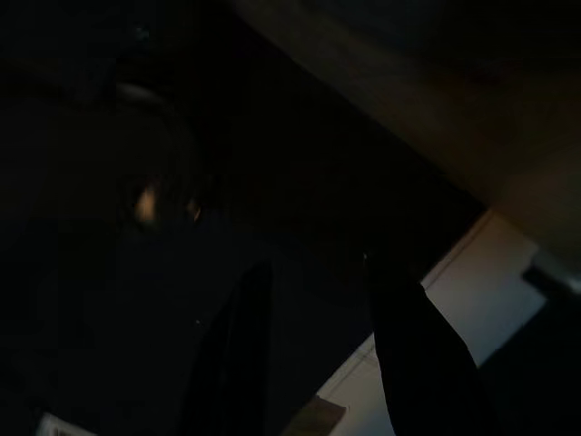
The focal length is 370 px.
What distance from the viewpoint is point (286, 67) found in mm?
540
